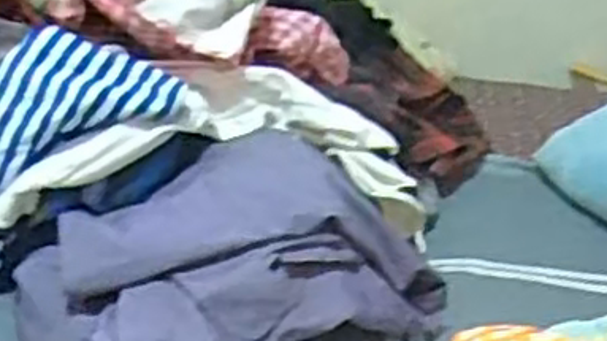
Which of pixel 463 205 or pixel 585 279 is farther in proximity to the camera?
pixel 463 205

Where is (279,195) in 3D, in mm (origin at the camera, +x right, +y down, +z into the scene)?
(-21, 23, 964)

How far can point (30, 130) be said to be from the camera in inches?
39.31

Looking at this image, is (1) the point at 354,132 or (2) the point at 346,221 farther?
(1) the point at 354,132

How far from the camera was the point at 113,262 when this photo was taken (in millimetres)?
939

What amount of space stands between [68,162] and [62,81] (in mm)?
77

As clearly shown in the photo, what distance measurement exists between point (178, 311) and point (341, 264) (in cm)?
15.7

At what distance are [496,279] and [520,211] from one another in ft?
0.52

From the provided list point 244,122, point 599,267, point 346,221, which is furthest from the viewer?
point 599,267

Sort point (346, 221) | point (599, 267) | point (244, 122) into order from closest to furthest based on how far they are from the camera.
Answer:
1. point (346, 221)
2. point (244, 122)
3. point (599, 267)

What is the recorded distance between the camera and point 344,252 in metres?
0.96

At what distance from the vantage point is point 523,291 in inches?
46.07

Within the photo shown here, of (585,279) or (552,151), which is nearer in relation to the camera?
(585,279)

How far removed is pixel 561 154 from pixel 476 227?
0.486ft

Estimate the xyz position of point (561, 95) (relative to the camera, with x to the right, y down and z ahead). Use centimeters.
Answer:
(39.5, -11.3, 164.6)

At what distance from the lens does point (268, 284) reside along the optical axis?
36.52 inches

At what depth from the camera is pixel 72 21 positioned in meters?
1.06

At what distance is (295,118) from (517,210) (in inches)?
14.05

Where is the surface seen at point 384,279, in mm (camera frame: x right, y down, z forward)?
(74, 101, 977)

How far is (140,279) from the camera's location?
0.93 metres

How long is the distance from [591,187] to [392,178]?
0.940 ft

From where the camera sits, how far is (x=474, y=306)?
1168 mm

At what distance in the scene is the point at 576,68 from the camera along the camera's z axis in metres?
1.72
